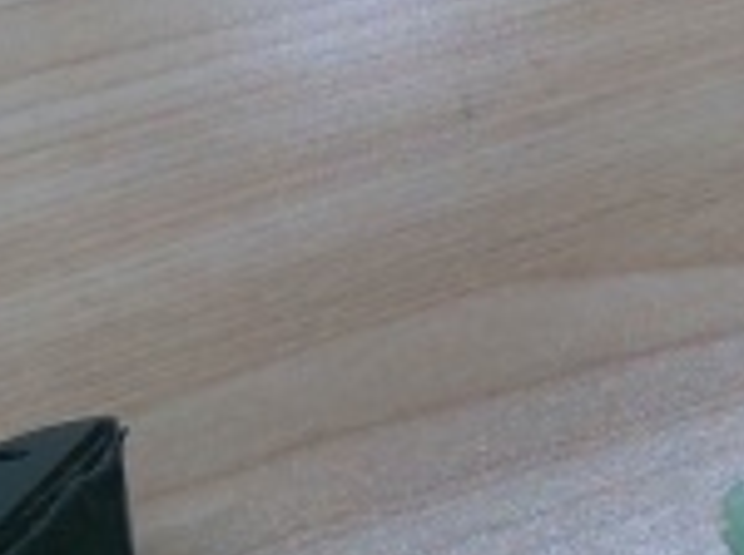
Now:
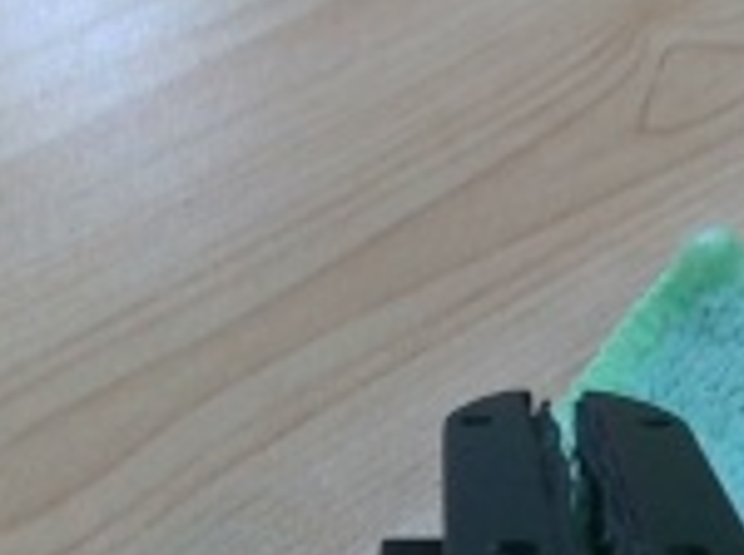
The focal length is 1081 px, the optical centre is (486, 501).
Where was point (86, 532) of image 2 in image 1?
out of view
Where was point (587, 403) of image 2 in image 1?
on the gripper
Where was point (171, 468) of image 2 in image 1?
out of view
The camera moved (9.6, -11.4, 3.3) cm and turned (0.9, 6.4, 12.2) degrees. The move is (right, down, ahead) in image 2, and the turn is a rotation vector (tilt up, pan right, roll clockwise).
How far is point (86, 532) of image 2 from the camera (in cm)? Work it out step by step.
In image 1: out of view, so can't triangulate
Depth by eye ≈ 13.3 cm
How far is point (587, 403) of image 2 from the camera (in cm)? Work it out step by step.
In image 1: it moves with the camera, so can't triangulate
Depth by eye ≈ 11.4 cm
